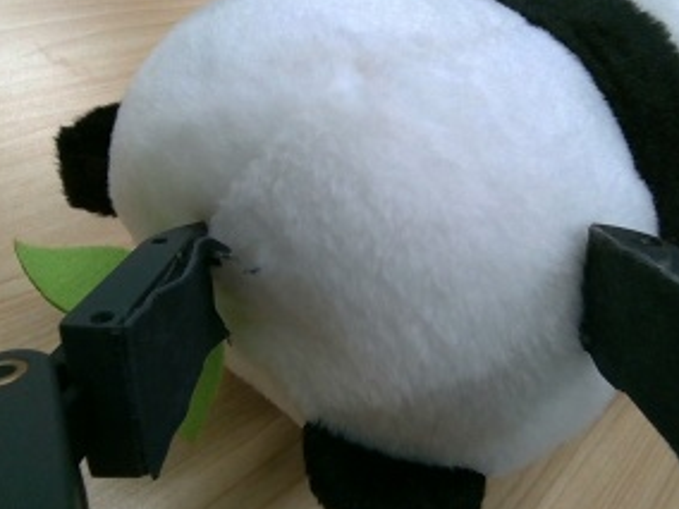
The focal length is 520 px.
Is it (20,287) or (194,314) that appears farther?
(20,287)

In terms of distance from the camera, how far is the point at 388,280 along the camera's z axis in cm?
9.7

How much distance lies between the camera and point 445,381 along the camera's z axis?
10.0 centimetres

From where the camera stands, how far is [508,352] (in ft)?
0.332

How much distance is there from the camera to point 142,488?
0.141m

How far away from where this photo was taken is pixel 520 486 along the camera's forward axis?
0.555ft

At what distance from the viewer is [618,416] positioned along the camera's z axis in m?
0.196

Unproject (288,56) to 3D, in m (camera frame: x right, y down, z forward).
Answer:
(-0.010, -0.041, 0.106)

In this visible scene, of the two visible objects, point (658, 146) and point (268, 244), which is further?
point (658, 146)

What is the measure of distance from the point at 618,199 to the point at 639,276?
2.7cm

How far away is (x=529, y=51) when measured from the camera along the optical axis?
0.368 feet

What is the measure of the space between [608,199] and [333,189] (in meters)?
0.052

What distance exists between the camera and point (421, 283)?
9.7 centimetres

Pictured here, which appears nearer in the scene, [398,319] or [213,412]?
[398,319]

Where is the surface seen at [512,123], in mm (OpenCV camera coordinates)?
(35, -27, 104)

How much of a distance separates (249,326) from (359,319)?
0.021 meters

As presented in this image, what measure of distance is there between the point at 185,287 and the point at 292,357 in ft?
0.114
